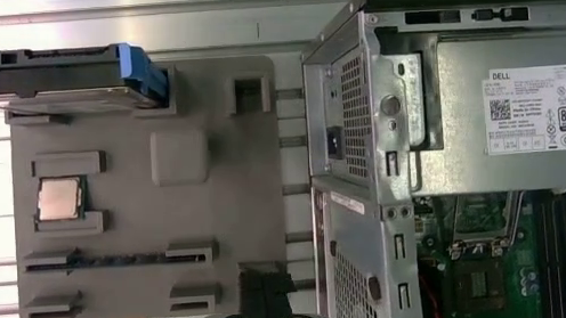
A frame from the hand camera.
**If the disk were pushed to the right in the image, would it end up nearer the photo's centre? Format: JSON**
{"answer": "yes"}

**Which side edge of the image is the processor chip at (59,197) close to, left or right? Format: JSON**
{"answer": "left"}

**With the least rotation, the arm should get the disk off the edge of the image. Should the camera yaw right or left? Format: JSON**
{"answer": "right"}

